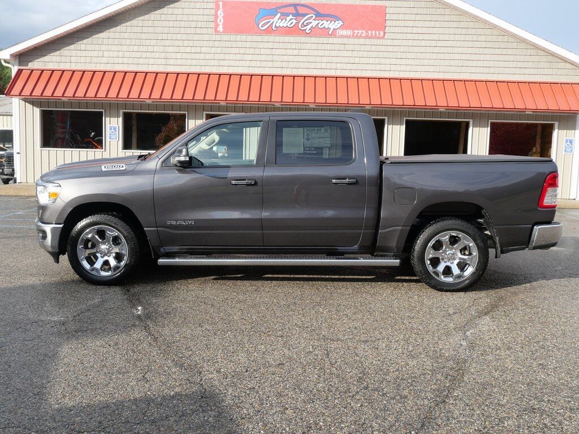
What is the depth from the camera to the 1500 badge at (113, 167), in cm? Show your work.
Edge pixels: (101, 168), (126, 166)
Physical size parallel to the image plane ≈ 27.2 cm
Size in pixels = √((126 − 101)² + (168 − 166)²) = 25 px
Focal length ≈ 570 px
Depth = focal length × physical size / size in pixels = 570 × 27.2 / 25 = 620.2 cm
